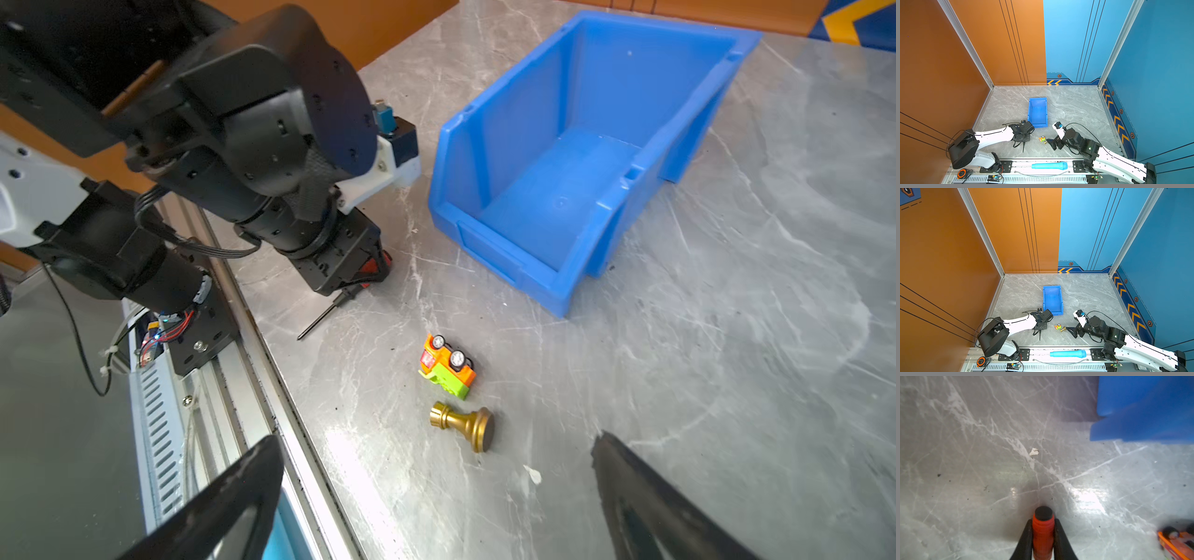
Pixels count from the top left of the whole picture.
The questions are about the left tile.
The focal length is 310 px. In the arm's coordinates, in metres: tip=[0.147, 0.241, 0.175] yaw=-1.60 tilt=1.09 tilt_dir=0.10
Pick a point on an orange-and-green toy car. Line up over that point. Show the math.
Orange-and-green toy car: pixel (445, 365)
Where the gripper would land: (488, 480)
Gap right in the image ≈ -0.025 m
Gap up in the image ≈ 0.072 m
Image right, in the arm's axes = (cos(yaw), sin(yaw)) = (cos(-1.60), sin(-1.60)) = (-0.029, -1.000)
Image up, in the arm's axes = (-sin(yaw), cos(yaw)) = (1.000, -0.029)
Move = gap right × image right + gap up × image up = -0.025 × (-0.029, -1.000) + 0.072 × (1.000, -0.029) = (0.073, 0.023) m
Target = tip + move = (0.147, 0.241) + (0.073, 0.023) = (0.220, 0.264) m
Distance to move = √(0.073² + 0.023²) = 0.077 m
Already lined up (within 0.02 m)? 0.077 ≥ 0.02, so no
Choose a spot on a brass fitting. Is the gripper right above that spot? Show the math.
Brass fitting: pixel (465, 423)
Where the gripper would land: (488, 480)
Gap right in the image ≈ -0.013 m
Gap up in the image ≈ 0.033 m
Image right, in the arm's axes = (cos(yaw), sin(yaw)) = (cos(-1.60), sin(-1.60)) = (-0.029, -1.000)
Image up, in the arm's axes = (-sin(yaw), cos(yaw)) = (1.000, -0.029)
Move = gap right × image right + gap up × image up = -0.013 × (-0.029, -1.000) + 0.033 × (1.000, -0.029) = (0.033, 0.012) m
Target = tip + move = (0.147, 0.241) + (0.033, 0.012) = (0.180, 0.253) m
Distance to move = √(0.033² + 0.012²) = 0.035 m
Lined up (within 0.02 m)? 0.035 ≥ 0.02, so no
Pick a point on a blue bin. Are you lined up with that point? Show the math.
Blue bin: pixel (485, 145)
Where the gripper would land: (488, 480)
Gap right in the image ≈ 0.029 m
Gap up in the image ≈ 0.252 m
Image right, in the arm's axes = (cos(yaw), sin(yaw)) = (cos(-1.60), sin(-1.60)) = (-0.029, -1.000)
Image up, in the arm's axes = (-sin(yaw), cos(yaw)) = (1.000, -0.029)
Move = gap right × image right + gap up × image up = 0.029 × (-0.029, -1.000) + 0.252 × (1.000, -0.029) = (0.251, -0.036) m
Target = tip + move = (0.147, 0.241) + (0.251, -0.036) = (0.398, 0.205) m
Distance to move = √(0.251² + (-0.036)²) = 0.254 m
Lined up (within 0.02 m)? 0.254 ≥ 0.02, so no
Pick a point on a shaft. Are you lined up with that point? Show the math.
Shaft: pixel (320, 319)
Where the gripper would land: (488, 480)
Gap right in the image ≈ -0.163 m
Gap up in the image ≈ 0.137 m
Image right, in the arm's axes = (cos(yaw), sin(yaw)) = (cos(-1.60), sin(-1.60)) = (-0.029, -1.000)
Image up, in the arm's axes = (-sin(yaw), cos(yaw)) = (1.000, -0.029)
Move = gap right × image right + gap up × image up = -0.163 × (-0.029, -1.000) + 0.137 × (1.000, -0.029) = (0.142, 0.159) m
Target = tip + move = (0.147, 0.241) + (0.142, 0.159) = (0.289, 0.400) m
Distance to move = √(0.142² + 0.159²) = 0.213 m
Lined up (within 0.02 m)? 0.213 ≥ 0.02, so no
